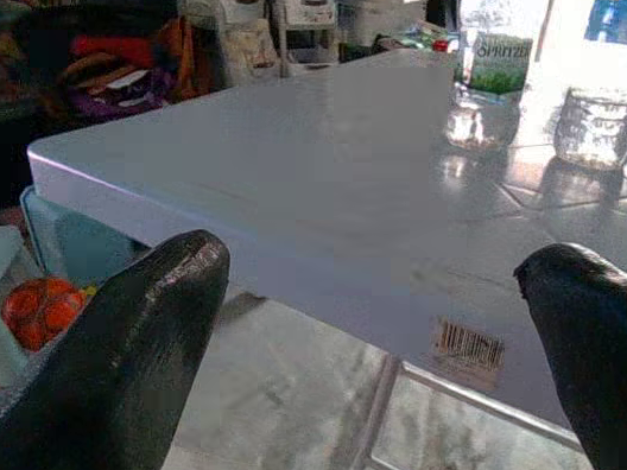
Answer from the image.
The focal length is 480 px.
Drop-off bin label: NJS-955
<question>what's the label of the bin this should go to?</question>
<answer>It should go to the bin labelled NJS-955.</answer>
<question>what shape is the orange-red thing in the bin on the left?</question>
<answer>Round, like a ball</answer>
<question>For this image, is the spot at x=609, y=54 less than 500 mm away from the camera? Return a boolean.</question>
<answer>true</answer>
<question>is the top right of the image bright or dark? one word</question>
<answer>Bright</answer>
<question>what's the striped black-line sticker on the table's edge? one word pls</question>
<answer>Barcode</answer>
